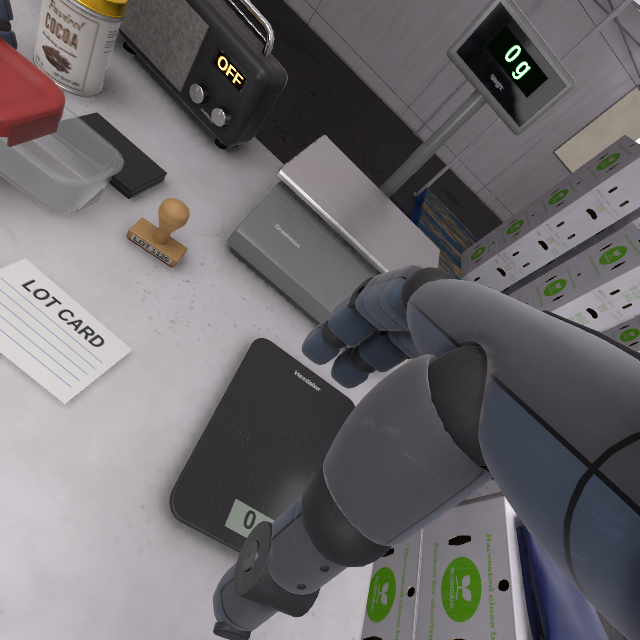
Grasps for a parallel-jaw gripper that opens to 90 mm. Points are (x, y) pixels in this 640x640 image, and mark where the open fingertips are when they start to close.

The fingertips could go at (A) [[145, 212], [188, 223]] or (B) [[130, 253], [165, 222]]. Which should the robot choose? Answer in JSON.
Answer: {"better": "A", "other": "finger_hits_object"}

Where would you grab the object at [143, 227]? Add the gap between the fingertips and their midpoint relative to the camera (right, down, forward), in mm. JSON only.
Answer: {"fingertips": [[136, 201], [200, 240]], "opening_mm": 76, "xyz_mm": [-169, -111, 424]}

